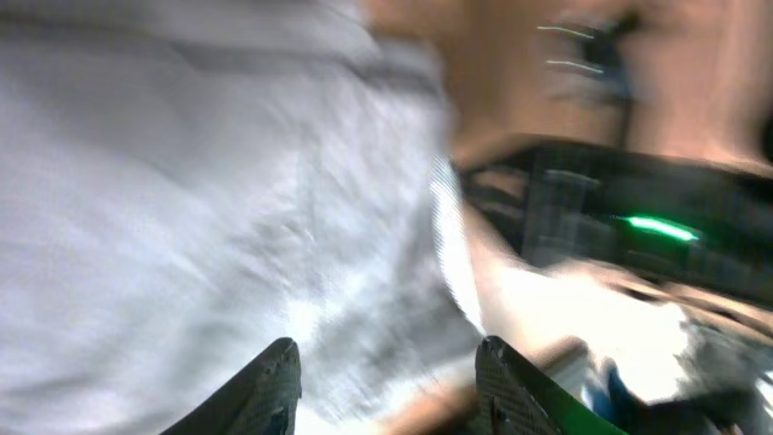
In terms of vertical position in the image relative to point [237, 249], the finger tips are further down.
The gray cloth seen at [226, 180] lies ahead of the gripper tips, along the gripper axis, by 0.149 metres.
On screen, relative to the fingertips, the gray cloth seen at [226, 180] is higher.
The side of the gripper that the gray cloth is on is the left.
